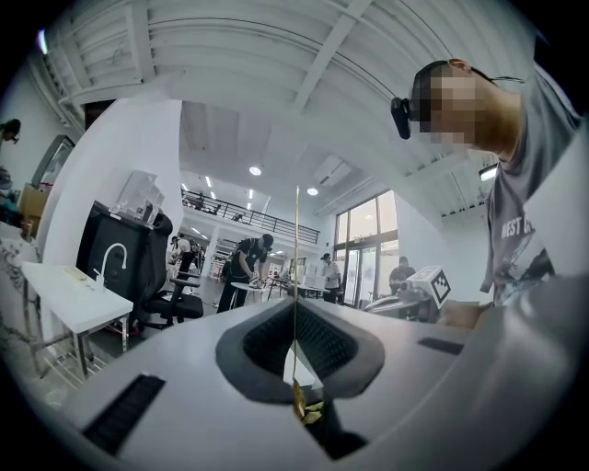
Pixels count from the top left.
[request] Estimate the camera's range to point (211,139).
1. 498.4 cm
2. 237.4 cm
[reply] 1
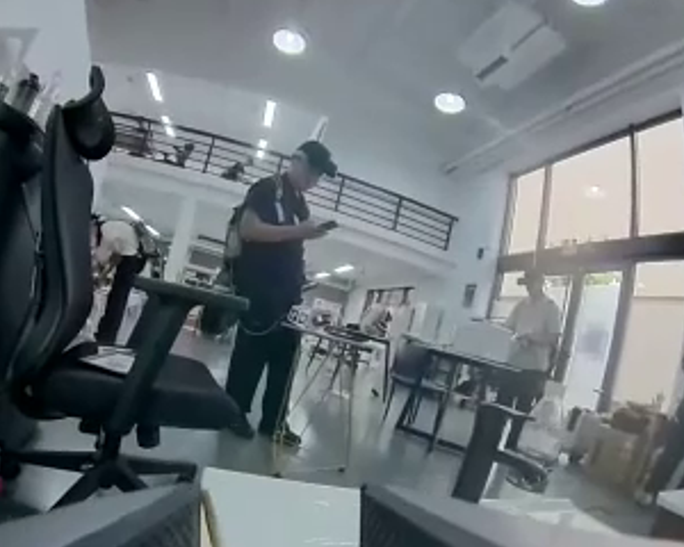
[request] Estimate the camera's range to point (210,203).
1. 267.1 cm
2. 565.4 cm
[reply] 2
